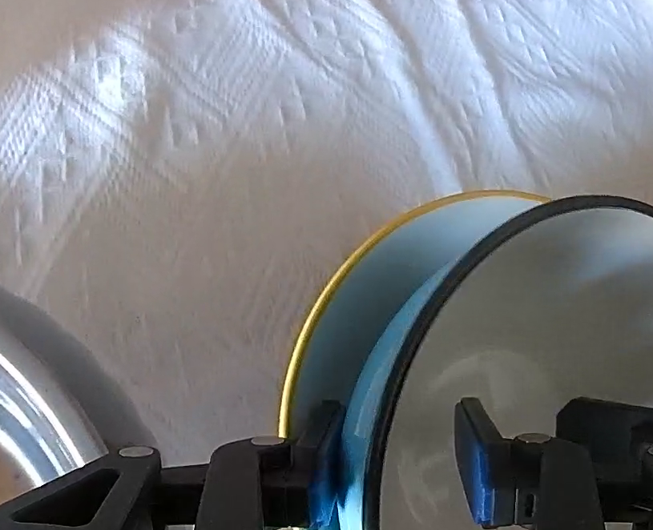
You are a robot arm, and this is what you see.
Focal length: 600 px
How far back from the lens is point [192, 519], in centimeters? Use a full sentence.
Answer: Point [192, 519] lies at roughly 9.1 centimeters from the camera.
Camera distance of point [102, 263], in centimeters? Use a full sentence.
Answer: From the viewpoint of this photo, point [102, 263] is 21.1 centimeters away.
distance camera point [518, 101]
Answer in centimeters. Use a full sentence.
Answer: The camera sees point [518, 101] at a depth of 27.7 centimeters.
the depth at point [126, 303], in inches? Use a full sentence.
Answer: Looking through the camera, point [126, 303] is about 8.2 inches away.
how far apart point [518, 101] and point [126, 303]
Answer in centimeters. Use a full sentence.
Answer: Going straight from point [518, 101] to point [126, 303] covers 20.3 centimeters.
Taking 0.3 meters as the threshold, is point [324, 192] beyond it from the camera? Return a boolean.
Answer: False
